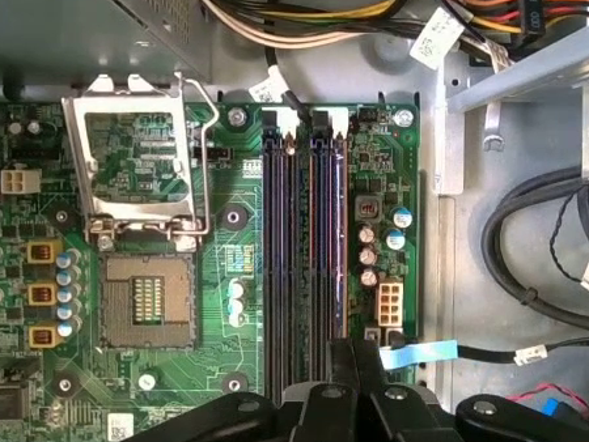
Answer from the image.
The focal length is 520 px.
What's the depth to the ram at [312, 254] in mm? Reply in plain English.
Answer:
The distance from the camera to the ram at [312, 254] is 223 mm.
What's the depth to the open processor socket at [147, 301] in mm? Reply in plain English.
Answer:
The distance from the camera to the open processor socket at [147, 301] is 232 mm.
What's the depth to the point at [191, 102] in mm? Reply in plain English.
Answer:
The distance from the camera to the point at [191, 102] is 215 mm.
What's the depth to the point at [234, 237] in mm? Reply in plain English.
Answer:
The distance from the camera to the point at [234, 237] is 229 mm.
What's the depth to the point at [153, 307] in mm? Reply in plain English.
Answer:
The distance from the camera to the point at [153, 307] is 233 mm.
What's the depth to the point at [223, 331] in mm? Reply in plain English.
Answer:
The distance from the camera to the point at [223, 331] is 234 mm.
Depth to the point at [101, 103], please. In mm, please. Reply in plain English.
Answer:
The distance between the camera and the point at [101, 103] comes out to 202 mm.
